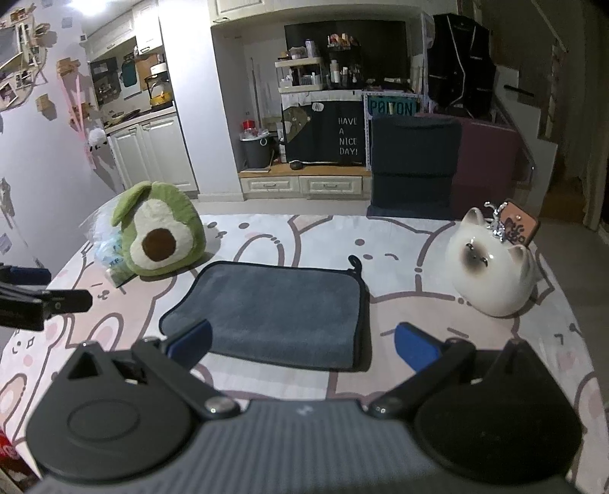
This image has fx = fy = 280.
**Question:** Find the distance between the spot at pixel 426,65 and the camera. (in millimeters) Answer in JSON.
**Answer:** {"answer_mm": 1372}

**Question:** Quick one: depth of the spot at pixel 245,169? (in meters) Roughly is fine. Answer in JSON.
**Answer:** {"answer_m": 2.26}

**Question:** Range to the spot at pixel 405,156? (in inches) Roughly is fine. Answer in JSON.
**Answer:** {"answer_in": 42}

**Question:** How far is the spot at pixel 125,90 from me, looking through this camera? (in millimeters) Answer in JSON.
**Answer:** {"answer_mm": 2231}

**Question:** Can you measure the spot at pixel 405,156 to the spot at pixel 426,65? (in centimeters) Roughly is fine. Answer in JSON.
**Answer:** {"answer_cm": 94}

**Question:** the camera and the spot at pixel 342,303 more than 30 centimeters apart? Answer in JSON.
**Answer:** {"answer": true}

